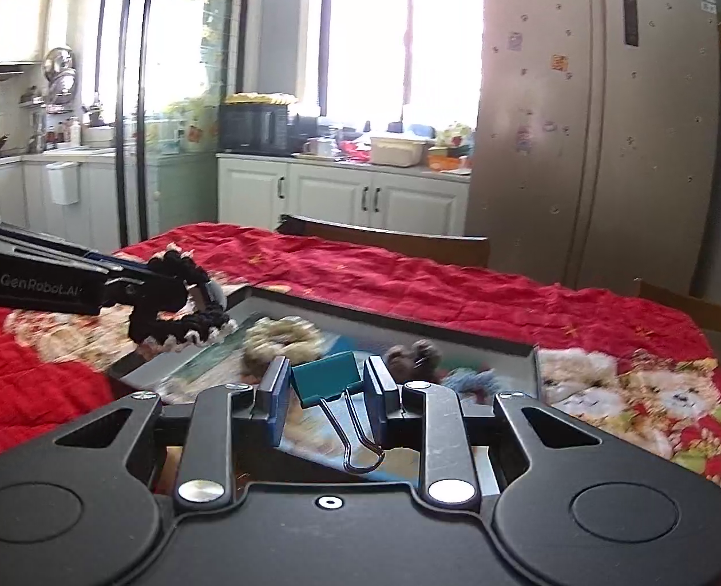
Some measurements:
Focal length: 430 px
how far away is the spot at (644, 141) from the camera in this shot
113.2 centimetres
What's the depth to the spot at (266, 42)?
222.6 centimetres
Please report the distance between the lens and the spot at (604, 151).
120.0 centimetres
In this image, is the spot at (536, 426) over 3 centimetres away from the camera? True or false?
true
